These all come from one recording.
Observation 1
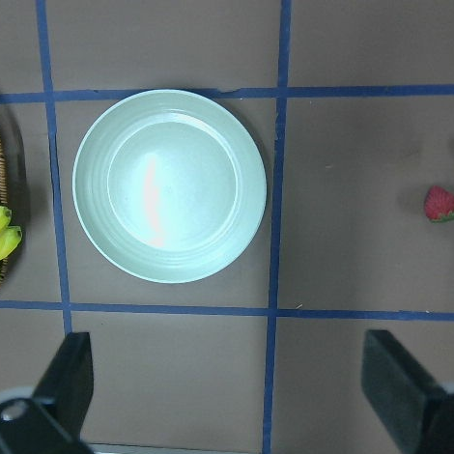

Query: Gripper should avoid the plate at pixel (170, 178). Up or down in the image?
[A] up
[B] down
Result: [B]
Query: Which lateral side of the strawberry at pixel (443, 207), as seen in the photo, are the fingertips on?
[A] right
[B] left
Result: [B]
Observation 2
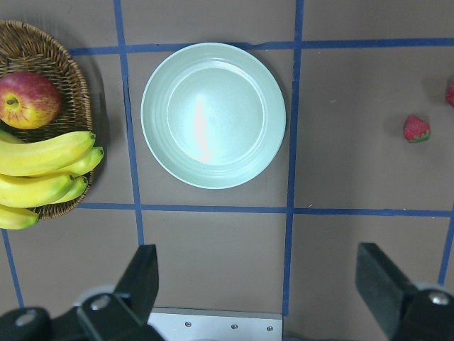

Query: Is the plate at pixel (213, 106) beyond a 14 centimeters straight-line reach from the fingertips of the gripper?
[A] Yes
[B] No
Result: [A]
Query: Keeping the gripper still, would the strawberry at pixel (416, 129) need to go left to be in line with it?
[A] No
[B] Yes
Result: [B]
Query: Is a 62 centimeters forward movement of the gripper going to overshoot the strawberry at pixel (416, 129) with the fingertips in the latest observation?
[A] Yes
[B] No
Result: [A]
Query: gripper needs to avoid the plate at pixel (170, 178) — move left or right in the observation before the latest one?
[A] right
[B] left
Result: [A]
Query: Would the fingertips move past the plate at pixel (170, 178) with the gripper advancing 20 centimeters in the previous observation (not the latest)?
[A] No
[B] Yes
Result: [A]
